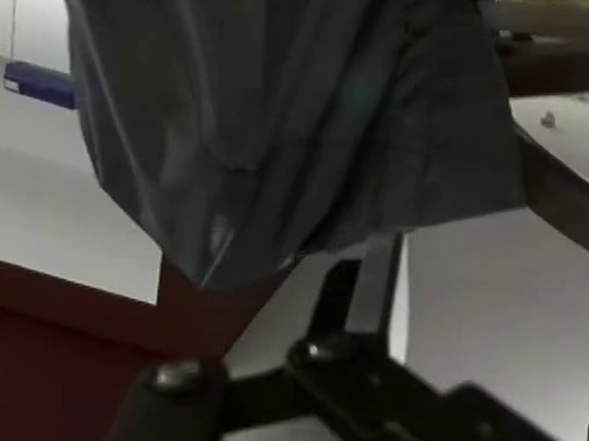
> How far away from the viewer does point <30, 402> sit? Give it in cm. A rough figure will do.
202cm.
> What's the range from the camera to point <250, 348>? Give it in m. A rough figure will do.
I'd say 2.31m.
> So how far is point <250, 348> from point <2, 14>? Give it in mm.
Close to 1101mm.
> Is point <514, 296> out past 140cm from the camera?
yes
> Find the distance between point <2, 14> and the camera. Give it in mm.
That's 2326mm.
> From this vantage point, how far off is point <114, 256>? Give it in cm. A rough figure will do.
The camera is 232cm from point <114, 256>.
